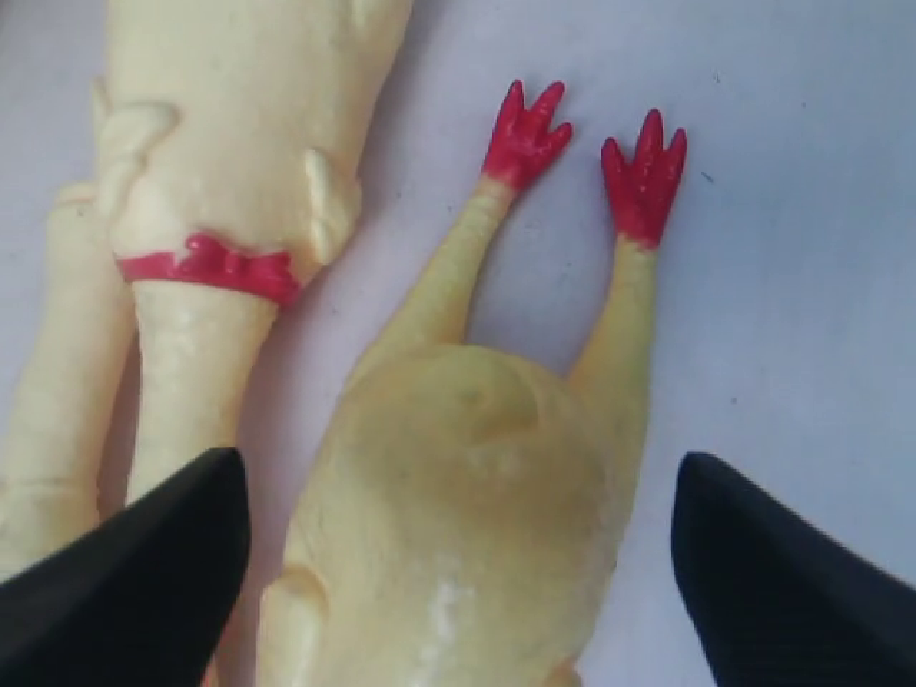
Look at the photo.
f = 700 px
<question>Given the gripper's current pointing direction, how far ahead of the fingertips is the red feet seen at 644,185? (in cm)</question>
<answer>13.1 cm</answer>
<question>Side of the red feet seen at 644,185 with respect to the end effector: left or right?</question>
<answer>right</answer>
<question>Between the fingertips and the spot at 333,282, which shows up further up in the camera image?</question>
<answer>the spot at 333,282</answer>
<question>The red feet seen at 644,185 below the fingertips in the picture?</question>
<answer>no</answer>
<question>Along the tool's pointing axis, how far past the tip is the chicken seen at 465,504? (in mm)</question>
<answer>19 mm</answer>
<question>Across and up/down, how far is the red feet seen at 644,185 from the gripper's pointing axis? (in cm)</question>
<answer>right: 6.0 cm, up: 2.9 cm</answer>
